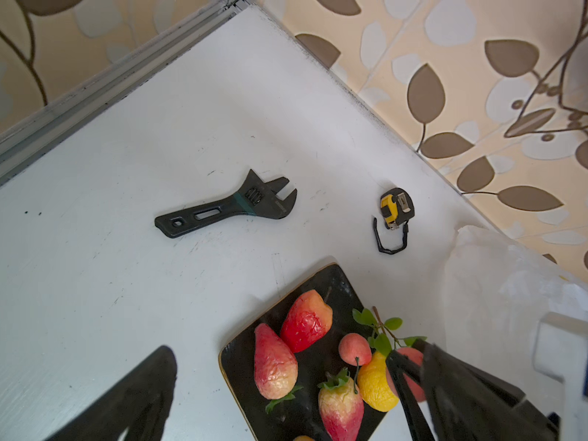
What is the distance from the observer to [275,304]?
0.32m

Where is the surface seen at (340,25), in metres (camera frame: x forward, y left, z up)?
(0.482, -0.092, 0.359)

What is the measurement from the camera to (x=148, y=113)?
0.35m

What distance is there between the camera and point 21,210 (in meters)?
0.27

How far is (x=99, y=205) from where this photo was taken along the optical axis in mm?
293

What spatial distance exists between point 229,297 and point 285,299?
0.242 feet

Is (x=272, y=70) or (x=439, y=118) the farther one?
(x=439, y=118)

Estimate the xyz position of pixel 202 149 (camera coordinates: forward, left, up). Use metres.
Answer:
(0.363, 0.133, 0.097)

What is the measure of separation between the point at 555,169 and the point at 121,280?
2.516ft

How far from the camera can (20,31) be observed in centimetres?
26.7

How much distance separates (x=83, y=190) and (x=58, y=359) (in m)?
0.17

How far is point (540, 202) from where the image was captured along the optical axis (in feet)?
1.78

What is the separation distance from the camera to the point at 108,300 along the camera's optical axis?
10.69 inches

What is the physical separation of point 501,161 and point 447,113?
0.16 m

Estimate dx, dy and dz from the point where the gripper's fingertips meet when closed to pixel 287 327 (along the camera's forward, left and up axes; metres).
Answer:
(0.209, 0.009, -0.072)

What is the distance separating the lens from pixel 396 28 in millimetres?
443

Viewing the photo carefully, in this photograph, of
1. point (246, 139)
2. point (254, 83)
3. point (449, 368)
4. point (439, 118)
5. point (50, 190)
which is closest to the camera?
point (449, 368)

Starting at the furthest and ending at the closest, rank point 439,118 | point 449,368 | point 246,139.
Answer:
point 439,118, point 246,139, point 449,368

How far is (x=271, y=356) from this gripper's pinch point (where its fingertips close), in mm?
191

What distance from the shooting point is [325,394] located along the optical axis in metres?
0.29

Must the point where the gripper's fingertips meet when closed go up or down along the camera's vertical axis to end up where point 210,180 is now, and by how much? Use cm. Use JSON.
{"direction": "up", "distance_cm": 10.3}

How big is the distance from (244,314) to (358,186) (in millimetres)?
292

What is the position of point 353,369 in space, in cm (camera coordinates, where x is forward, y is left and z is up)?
(33.7, -8.3, -19.2)

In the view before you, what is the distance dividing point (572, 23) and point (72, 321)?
2.376 ft

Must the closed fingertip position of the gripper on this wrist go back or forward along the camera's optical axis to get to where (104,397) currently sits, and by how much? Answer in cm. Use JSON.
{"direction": "back", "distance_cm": 2.5}

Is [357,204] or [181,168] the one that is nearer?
[181,168]
